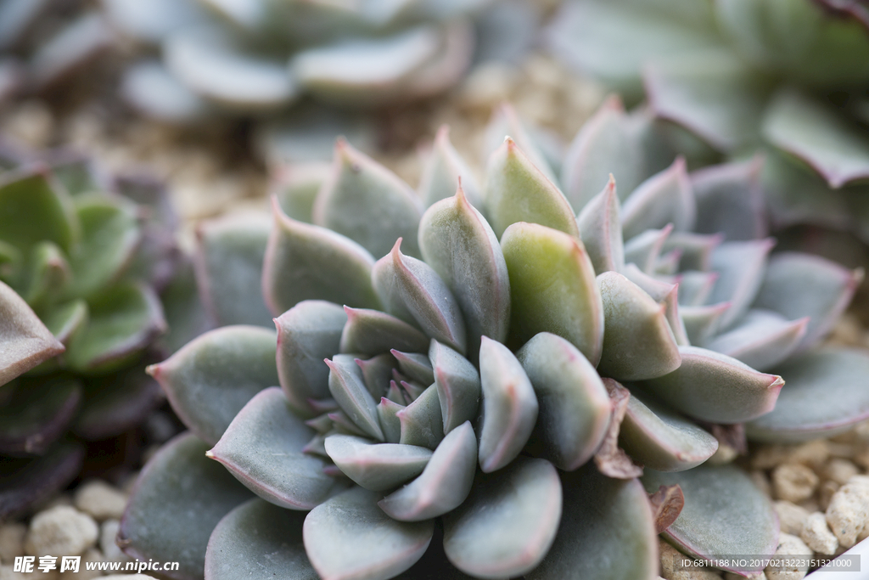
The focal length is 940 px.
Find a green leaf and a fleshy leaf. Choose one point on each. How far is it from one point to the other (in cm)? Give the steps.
Green leaf: pixel (552, 289), depth ≈ 12.7 cm
Fleshy leaf: pixel (468, 265), depth ≈ 13.1 cm
Difference across the image ≈ 1.2 cm
Depth difference = 13.1 - 12.7 = 0.4 cm
Total distance = √(difference across the image² + depth difference²) = √(1.2² + 0.4²) = 1.3 cm
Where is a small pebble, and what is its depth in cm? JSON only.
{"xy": [61, 532], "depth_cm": 15.0}
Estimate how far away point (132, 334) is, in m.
0.158
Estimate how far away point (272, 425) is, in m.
0.139
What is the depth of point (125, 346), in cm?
15.4
